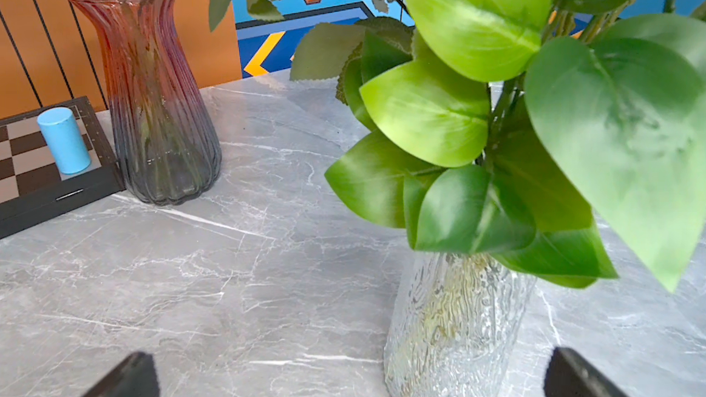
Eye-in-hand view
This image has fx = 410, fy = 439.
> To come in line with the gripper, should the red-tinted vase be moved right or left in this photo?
right
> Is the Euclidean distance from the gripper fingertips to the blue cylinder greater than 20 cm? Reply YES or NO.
YES
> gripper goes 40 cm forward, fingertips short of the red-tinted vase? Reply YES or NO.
NO
